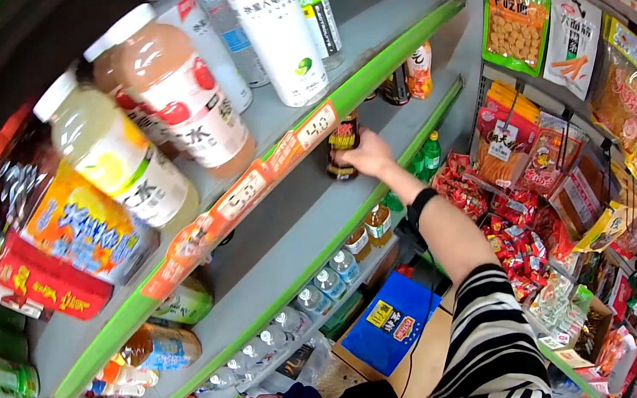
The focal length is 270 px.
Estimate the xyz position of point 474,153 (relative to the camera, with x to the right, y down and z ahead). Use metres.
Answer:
(0.435, -0.122, 0.643)

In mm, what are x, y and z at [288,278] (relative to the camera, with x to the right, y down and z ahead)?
(-57, 156, 502)

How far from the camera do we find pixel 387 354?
660 millimetres

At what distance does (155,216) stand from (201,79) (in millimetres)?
137

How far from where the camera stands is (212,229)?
270 millimetres

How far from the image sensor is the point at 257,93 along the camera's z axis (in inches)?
14.58

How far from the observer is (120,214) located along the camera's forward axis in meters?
0.21

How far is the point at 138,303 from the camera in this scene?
23.9cm

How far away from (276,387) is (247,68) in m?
1.09

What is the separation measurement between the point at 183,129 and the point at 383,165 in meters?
0.33

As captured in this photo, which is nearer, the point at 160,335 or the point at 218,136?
the point at 218,136

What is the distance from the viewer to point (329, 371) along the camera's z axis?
1147 millimetres

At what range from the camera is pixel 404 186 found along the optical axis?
0.42 meters

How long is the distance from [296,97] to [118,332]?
36.4cm

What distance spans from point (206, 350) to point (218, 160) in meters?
0.43

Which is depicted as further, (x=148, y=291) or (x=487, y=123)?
(x=487, y=123)

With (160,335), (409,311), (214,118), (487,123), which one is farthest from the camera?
(409,311)

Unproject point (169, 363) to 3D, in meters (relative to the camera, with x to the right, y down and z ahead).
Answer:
(-0.273, 0.317, 0.377)

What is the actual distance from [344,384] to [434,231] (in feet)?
3.66

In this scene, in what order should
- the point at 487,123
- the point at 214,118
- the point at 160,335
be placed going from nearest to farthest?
1. the point at 214,118
2. the point at 160,335
3. the point at 487,123

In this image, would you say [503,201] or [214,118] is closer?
[214,118]

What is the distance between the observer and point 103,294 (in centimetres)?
21.9

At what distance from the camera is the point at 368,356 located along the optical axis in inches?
26.60
